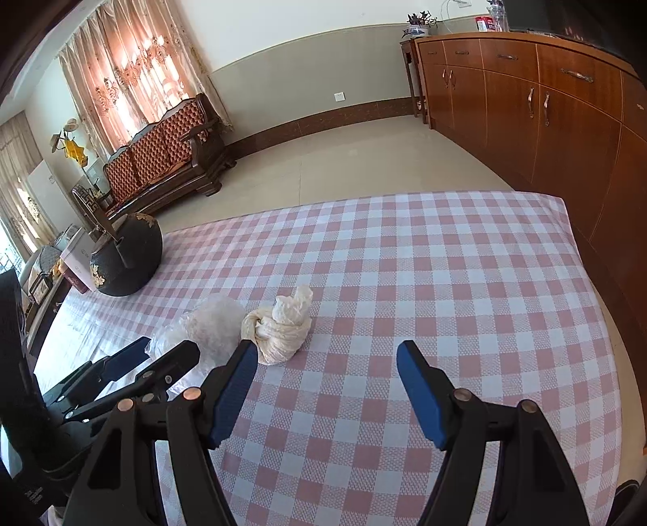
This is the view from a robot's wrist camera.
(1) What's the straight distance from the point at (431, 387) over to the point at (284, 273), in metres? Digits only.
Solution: 0.178
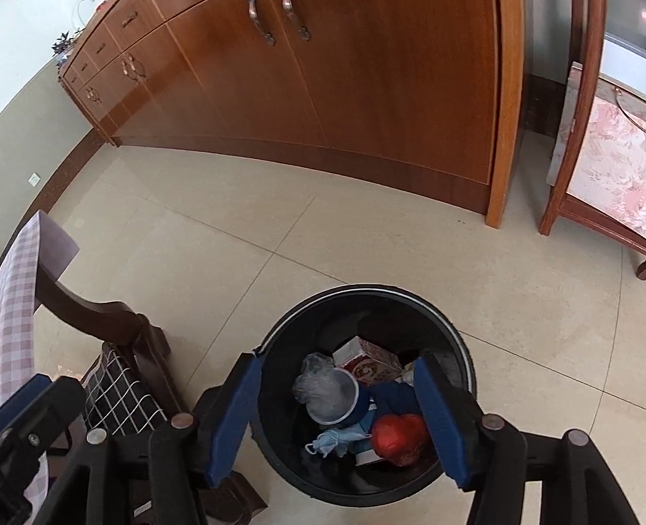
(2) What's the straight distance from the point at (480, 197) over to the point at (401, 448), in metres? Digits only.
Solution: 0.508
